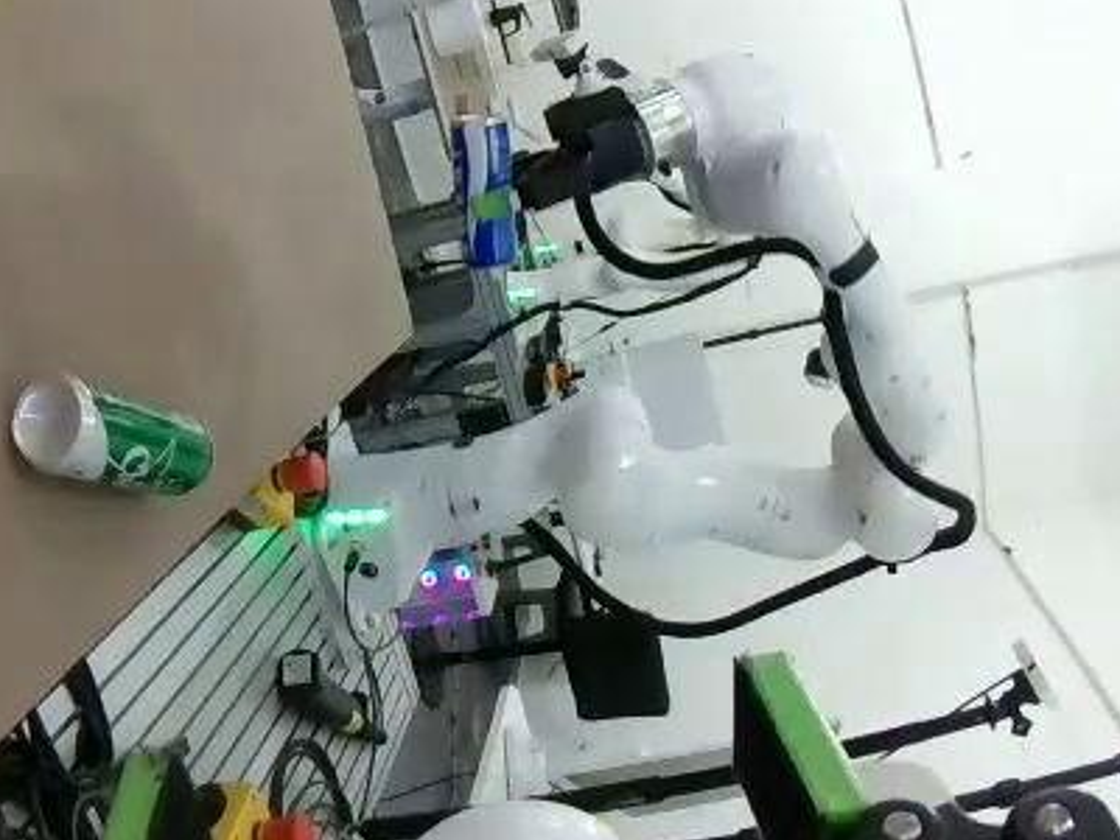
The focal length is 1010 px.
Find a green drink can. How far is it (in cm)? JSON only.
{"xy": [85, 432], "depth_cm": 48.8}
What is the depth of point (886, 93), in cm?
422.6
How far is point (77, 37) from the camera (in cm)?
61.5
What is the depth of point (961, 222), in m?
4.366
